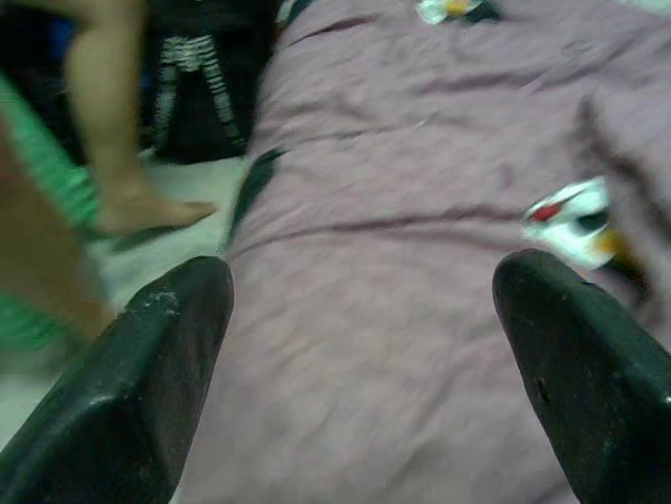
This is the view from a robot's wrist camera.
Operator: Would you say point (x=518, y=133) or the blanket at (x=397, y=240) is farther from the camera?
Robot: Point (x=518, y=133)
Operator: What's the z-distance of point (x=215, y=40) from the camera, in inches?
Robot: Approximately 37.8 inches
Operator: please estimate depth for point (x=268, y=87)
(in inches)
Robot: Approximately 21.6 inches
